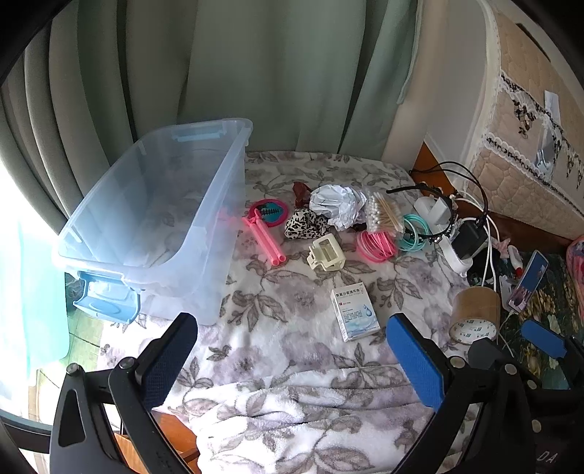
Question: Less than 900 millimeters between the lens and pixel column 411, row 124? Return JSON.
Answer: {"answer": true}

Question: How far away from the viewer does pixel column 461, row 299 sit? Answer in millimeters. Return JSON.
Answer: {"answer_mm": 254}

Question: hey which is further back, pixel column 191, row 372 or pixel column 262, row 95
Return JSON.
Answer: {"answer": "pixel column 262, row 95"}

